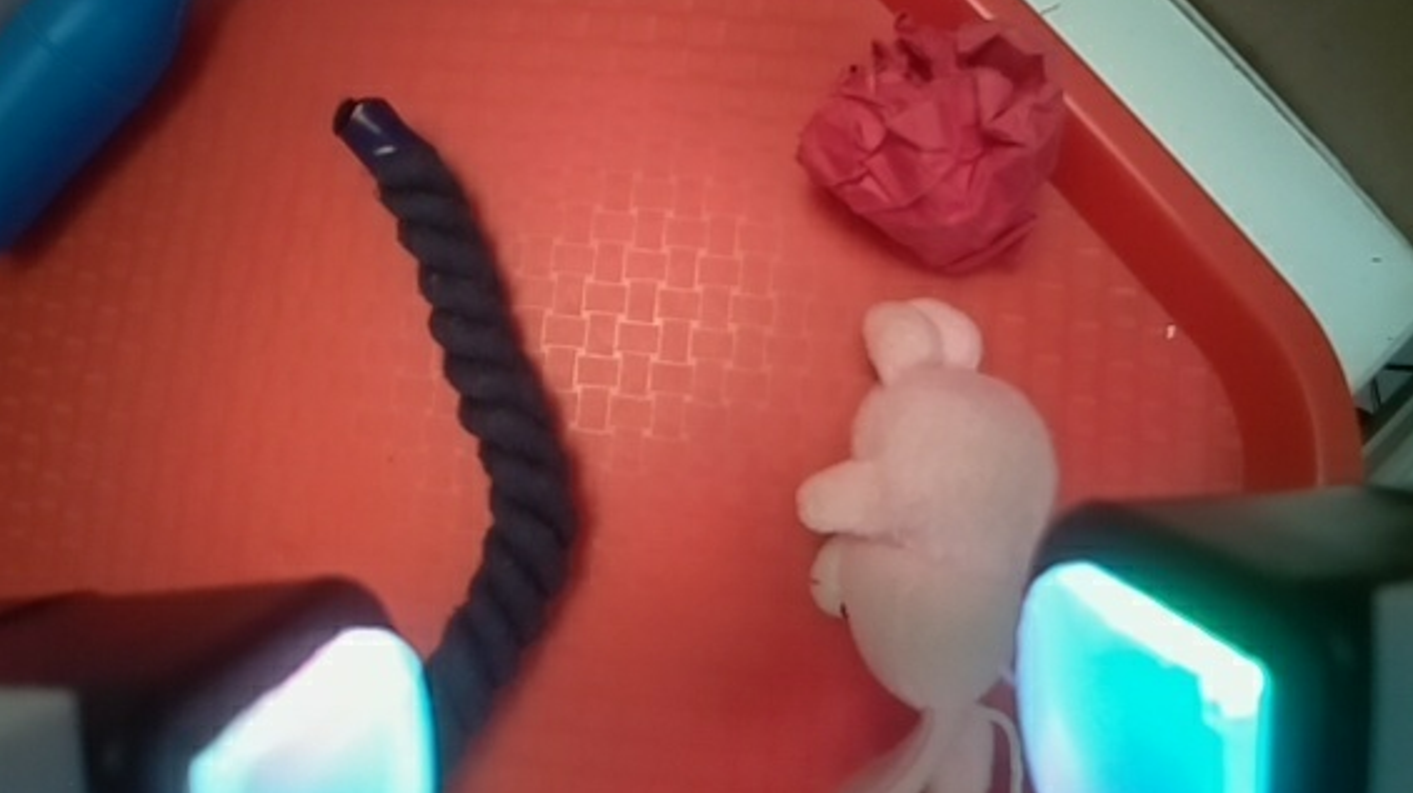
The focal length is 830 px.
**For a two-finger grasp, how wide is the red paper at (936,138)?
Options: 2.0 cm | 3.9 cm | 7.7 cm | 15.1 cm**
3.9 cm

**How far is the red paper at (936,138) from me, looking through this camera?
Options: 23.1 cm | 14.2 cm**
14.2 cm

